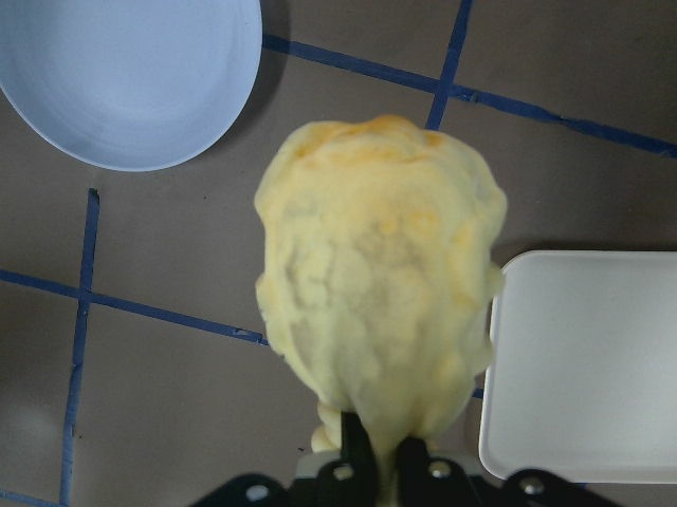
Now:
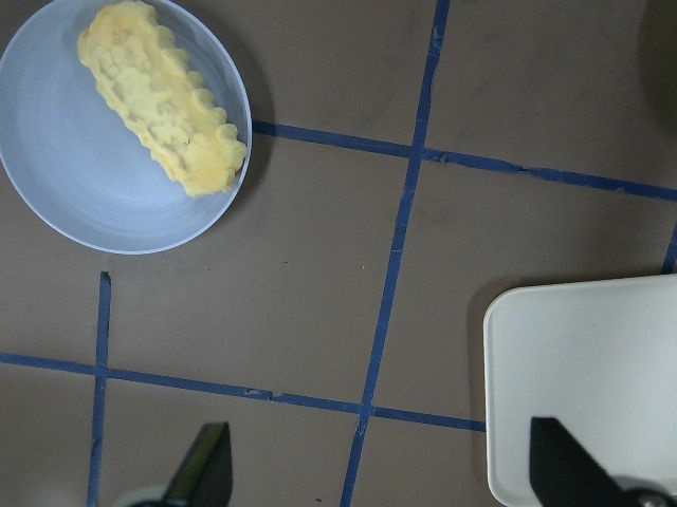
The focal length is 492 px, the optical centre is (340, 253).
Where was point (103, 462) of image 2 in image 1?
[82, 388]
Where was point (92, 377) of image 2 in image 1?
[75, 300]
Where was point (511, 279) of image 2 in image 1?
[531, 239]
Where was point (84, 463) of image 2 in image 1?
[62, 387]
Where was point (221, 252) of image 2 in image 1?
[219, 180]
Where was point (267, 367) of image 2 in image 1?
[258, 307]
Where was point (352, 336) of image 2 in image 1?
hidden
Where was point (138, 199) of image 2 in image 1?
[133, 111]
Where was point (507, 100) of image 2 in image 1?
[552, 37]
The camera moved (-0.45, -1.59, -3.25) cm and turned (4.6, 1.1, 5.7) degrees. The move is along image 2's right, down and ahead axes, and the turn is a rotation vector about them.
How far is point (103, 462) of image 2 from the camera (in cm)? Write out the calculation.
In image 1: (82, 388)
Lens distortion: small
Without the rotation = (82, 388) rotated by (-4.6, -1.1, -5.7) degrees = (80, 460)
Disparity in x = 80 - 103 = -23 px
Pixels from centre = 80 - 340 = -260 px
Depth = (focal length · move right - pixels from centre · move ahead) / disparity = (492 · (-0.45) - (-260) · (-3.25)) / (-23) = (-221.4 - 845) / (-23) = -1066.4 / (-23) = 46.4 cm
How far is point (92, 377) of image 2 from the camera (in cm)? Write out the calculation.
In image 1: (75, 300)
Lens distortion: small
Without the rotation = (75, 300) rotated by (-4.6, -1.1, -5.7) degrees = (67, 368)
Disparity in x = 67 - 92 = -25 px
Pixels from centre = 67 - 340 = -273 px
Depth = (focal length · move right - pixels from centre · move ahead) / disparity = (492 · (-0.45) - (-273) · (-3.25)) / (-25) = (-221.4 - 887.25) / (-25) = -1108.65 / (-25) = 44.3 cm
